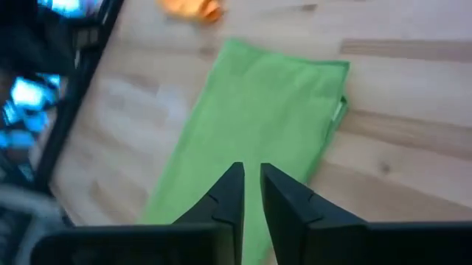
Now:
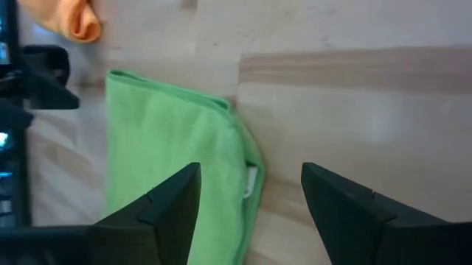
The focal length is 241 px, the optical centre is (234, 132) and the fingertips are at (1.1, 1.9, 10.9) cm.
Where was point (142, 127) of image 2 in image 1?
[244, 78]
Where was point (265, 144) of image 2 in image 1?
[352, 90]
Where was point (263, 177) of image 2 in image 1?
[345, 110]
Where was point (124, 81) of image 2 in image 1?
[243, 45]
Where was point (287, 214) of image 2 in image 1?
[361, 133]
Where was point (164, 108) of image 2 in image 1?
[271, 65]
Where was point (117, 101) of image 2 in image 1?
[230, 57]
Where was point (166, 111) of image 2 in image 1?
[272, 67]
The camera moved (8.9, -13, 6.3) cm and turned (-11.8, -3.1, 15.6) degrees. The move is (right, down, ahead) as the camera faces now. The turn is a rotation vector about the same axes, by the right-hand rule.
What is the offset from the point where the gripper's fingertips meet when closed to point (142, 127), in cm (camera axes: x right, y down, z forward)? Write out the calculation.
Same point in image 1: (244, 78)
Lens distortion: small
Corrected for the turn = (244, 78) rotated by (11.8, 3.1, -15.6) degrees = (235, 20)
Disparity in y = 20 - 127 = -107 px
Pixels from centre = 20 - 132 = -112 px
Depth = (focal length * move down - pixels from centre * move ahead) / disparity = (241 * (-13) - (-112) * 6.3) / (-107) = (-3133 - (-705.6)) / (-107) = -2427.4 / (-107) = 22.7 cm
Right of the camera = (x - centre x) * depth / focal length = (142 - 234) * 22.7 / 241 = -8.7 cm
Down from the camera = (y - centre y) * depth / focal length = (127 - 132) * 22.7 / 241 = -0.5 cm
Offset = (right, down, depth) - fingertips = (-8.7, -0.5, 22.7) - (1.1, 1.9, 10.9) = (-9.8, -2.4, 11.8) cm
Would closing now pinch that exact spot? no
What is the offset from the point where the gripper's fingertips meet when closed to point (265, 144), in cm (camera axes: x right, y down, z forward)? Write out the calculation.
Same point in image 1: (352, 90)
Lens distortion: small
Corrected for the turn = (352, 90) rotated by (11.8, 3.1, -15.6) degrees = (354, -2)
Disparity in y = -2 - 144 = -146 px
Pixels from centre = -2 - 132 = -134 px
Depth = (focal length * move down - pixels from centre * move ahead) / disparity = (241 * (-13) - (-134) * 6.3) / (-146) = (-3133 - (-844.2)) / (-146) = -2288.8 / (-146) = 15.7 cm
Right of the camera = (x - centre x) * depth / focal length = (265 - 234) * 15.7 / 241 = 2.0 cm
Down from the camera = (y - centre y) * depth / focal length = (144 - 132) * 15.7 / 241 = 0.8 cm
Offset = (right, down, depth) - fingertips = (2.0, 0.8, 15.7) - (1.1, 1.9, 10.9) = (0.9, -1.1, 4.8) cm
Would closing now pinch that exact spot? no
